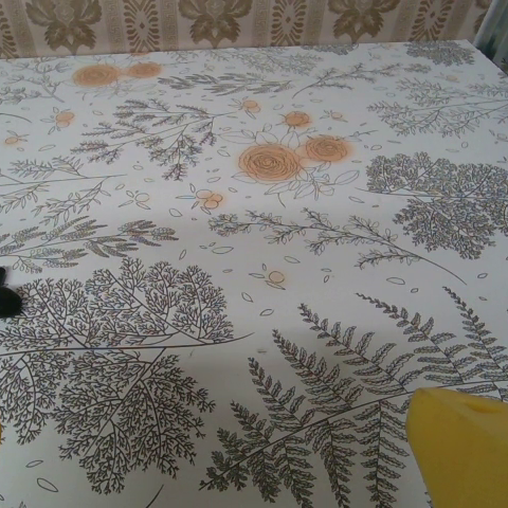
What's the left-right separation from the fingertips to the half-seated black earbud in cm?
Left by 9.2 centimetres
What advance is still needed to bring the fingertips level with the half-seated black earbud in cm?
9.5 centimetres
